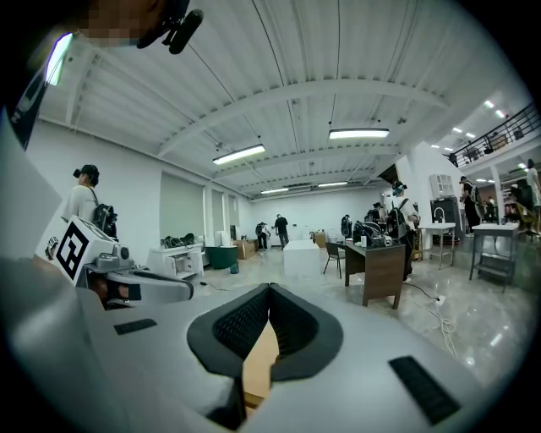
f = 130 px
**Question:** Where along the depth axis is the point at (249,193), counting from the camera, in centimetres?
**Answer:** about 495.4 cm

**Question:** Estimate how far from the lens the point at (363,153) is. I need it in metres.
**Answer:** about 2.642 m

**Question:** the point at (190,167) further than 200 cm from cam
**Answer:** yes

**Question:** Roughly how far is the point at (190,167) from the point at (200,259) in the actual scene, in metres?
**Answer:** about 2.304 m

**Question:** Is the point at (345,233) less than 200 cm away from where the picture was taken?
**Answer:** no

